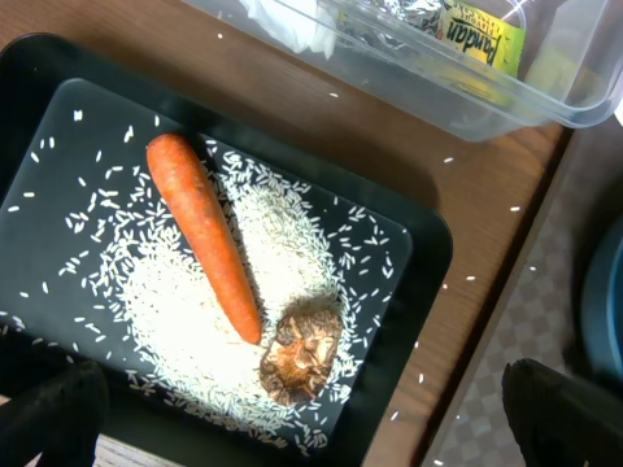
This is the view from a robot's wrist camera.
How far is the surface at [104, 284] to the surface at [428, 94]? ~226 millimetres
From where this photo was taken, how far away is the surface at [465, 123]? About 260 millimetres from the camera.
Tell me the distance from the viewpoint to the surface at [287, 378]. 257 millimetres, roughly.
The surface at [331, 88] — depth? It's 279 millimetres away.
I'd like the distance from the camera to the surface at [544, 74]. The camera is 255 millimetres from the surface at [544, 74].
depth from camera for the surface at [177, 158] Somewhere near 239 millimetres.
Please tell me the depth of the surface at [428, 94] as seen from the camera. Close to 240 millimetres.
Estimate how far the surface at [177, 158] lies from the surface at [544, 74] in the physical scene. That's roughly 225 millimetres.
